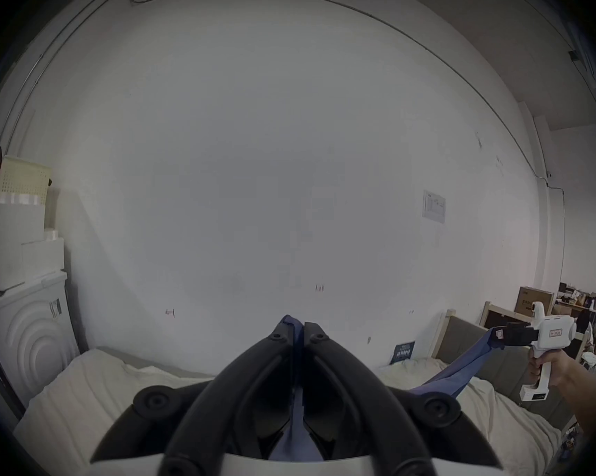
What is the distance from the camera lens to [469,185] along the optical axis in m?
1.059

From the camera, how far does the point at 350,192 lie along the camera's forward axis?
2.768 feet

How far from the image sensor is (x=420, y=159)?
93.9 centimetres

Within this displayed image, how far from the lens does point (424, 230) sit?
95.7 centimetres

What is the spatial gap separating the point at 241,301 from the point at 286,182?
0.520m

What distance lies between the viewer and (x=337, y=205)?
832 mm

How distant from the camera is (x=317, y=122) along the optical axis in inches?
31.43

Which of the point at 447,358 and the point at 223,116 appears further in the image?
the point at 447,358

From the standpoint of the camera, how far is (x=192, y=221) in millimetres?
705

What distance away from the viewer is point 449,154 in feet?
3.291

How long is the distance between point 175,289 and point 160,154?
577 millimetres

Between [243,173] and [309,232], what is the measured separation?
36.2cm

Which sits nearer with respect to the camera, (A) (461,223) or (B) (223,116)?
(B) (223,116)

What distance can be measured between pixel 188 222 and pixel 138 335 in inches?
24.16

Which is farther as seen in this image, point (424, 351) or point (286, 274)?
point (424, 351)

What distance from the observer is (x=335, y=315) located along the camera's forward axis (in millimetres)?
851

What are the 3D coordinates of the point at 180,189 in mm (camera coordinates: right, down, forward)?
(-471, -197, 688)

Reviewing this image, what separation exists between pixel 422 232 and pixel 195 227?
44.28 inches

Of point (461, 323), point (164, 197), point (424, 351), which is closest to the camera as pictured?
point (164, 197)

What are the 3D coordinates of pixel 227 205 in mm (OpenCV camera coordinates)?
(-274, -128, 734)

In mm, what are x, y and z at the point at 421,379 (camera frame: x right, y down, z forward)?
(642, 739, 712)

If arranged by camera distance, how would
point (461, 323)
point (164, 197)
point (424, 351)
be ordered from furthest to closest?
1. point (424, 351)
2. point (461, 323)
3. point (164, 197)

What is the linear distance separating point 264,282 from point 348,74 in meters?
1.170
